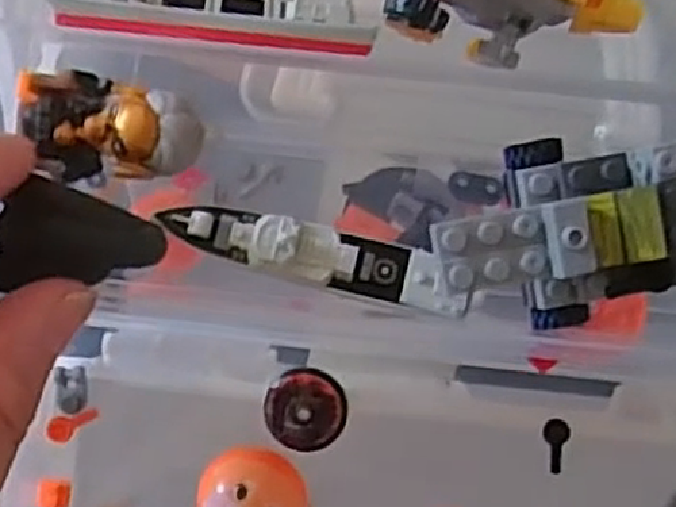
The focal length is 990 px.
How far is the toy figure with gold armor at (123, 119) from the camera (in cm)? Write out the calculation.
Endpoints: (17, 127), (204, 127)
Actual size ≈ 4.3 cm
Apparent size = 204 - 17 = 187 px
Distance from the camera = focal length × actual size / apparent size = 990 × 4.3 / 187 = 22.8 cm
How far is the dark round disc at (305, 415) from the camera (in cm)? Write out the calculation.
Endpoints: (262, 409), (349, 409)
Actual size ≈ 2.4 cm
Apparent size = 349 - 262 = 87 px
Distance from the camera = focal length × actual size / apparent size = 990 × 2.4 / 87 = 27.3 cm
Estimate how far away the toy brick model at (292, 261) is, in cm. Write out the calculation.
Endpoints: (153, 215), (470, 295)
Actual size ≈ 7.8 cm
Apparent size = √((470 - 153)² + (295 - 215)²) = 327 px
Distance from the camera = focal length × actual size / apparent size = 990 × 7.8 / 327 = 23.6 cm
